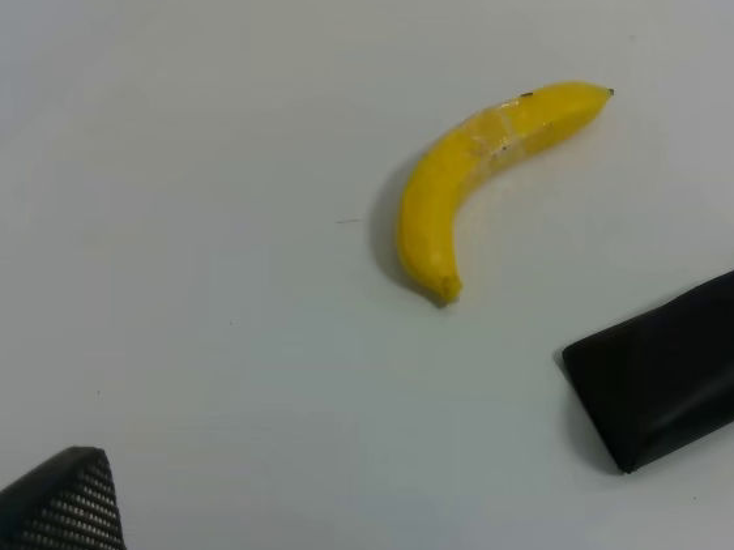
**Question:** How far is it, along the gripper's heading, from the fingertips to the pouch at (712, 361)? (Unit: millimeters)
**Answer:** 234

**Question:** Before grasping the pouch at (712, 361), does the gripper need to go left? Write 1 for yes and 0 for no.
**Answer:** 0

